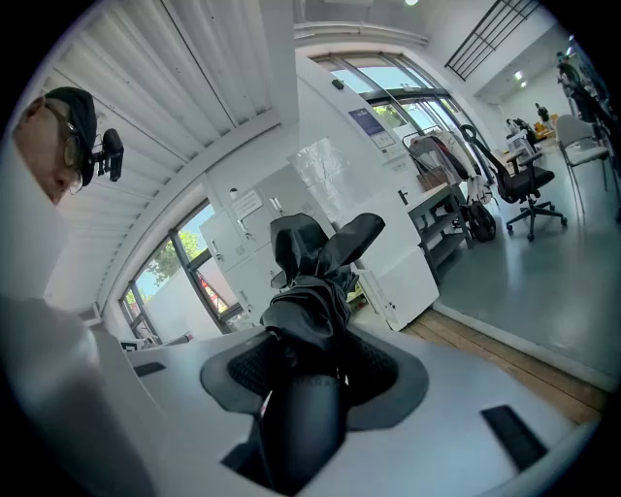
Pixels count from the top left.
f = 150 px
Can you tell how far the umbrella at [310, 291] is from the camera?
9.9cm
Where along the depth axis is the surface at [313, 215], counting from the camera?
106.2cm
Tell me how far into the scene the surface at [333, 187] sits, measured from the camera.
115.1cm
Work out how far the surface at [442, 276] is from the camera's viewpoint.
118.5cm
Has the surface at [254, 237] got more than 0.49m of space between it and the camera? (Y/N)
Y
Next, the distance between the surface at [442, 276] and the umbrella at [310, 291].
173.3cm
